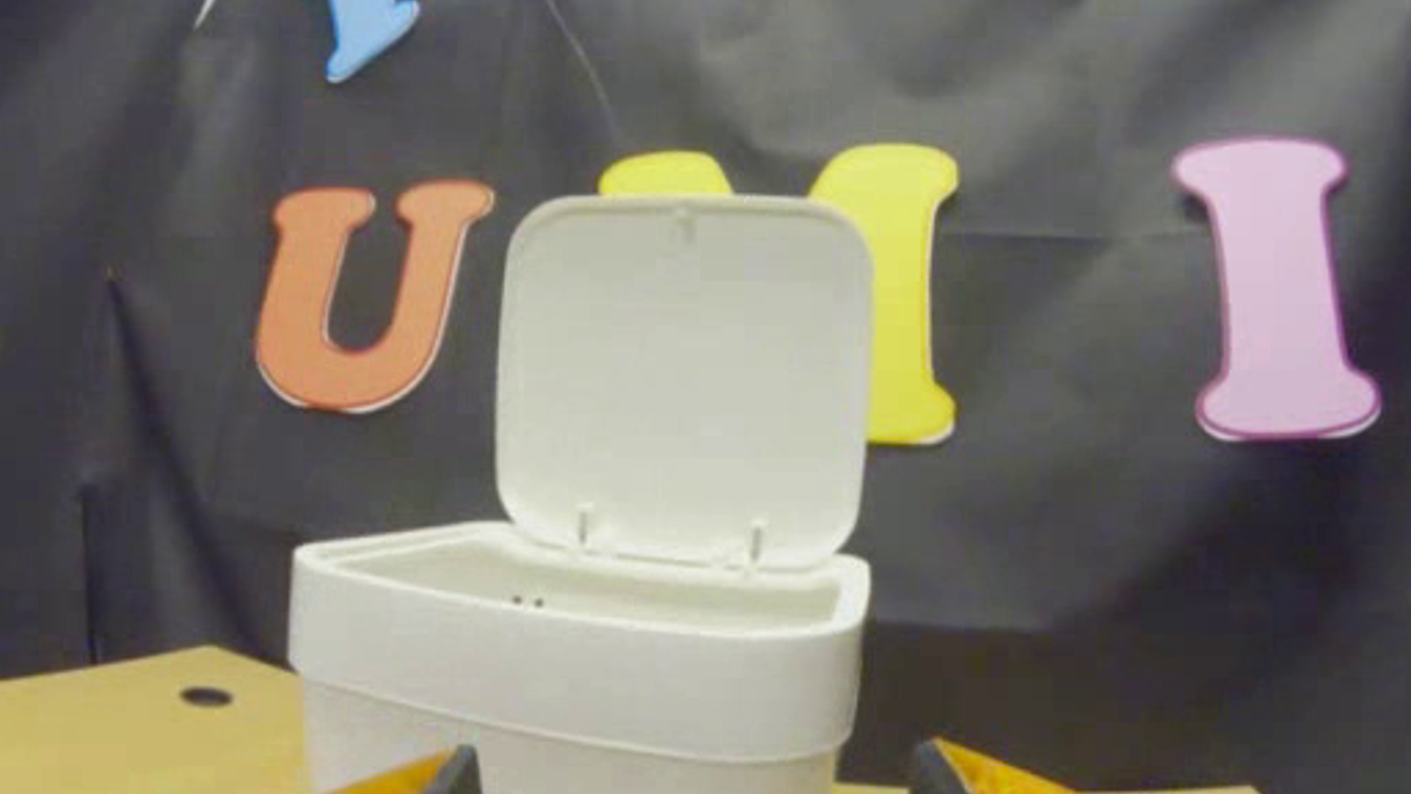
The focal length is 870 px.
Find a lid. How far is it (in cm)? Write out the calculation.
Location: (682, 412)
Endpoints: (499, 368), (867, 386)
Span in the image = √((867 - 499)² + (386 - 368)²) = 368 px
Actual span ≈ 19.1 cm
Distance from the camera = focal length × actual span / span in the image = 870 × 19.1 / 368 = 45.2 cm
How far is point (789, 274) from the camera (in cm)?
42.0
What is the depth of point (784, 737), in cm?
24.3
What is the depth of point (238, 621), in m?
0.921
